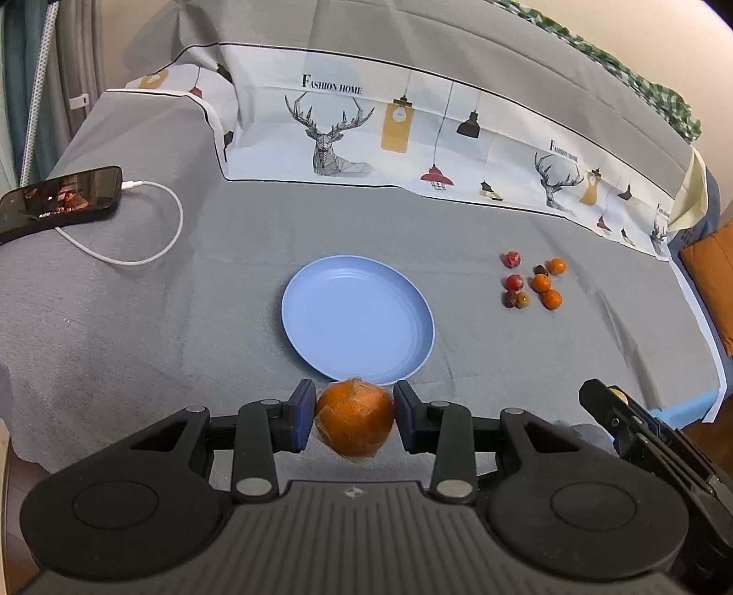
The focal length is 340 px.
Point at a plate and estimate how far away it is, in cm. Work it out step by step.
Position in the image: (357, 320)
Edges: (280, 310), (435, 328)
Size in the image = √((435 - 280)² + (328 - 310)²) = 156 px
Physical size ≈ 20.2 cm
Depth = focal length × physical size / size in the image = 340 × 20.2 / 156 = 44.0 cm
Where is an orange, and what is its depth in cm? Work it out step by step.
Position in the image: (355, 423)
Edges: (320, 396), (386, 438)
Size in the image = √((386 - 320)² + (438 - 396)²) = 78 px
Physical size ≈ 3.0 cm
Depth = focal length × physical size / size in the image = 340 × 3.0 / 78 = 13.1 cm
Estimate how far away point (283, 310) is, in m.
0.41
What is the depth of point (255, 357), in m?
0.39
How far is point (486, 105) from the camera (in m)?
0.64
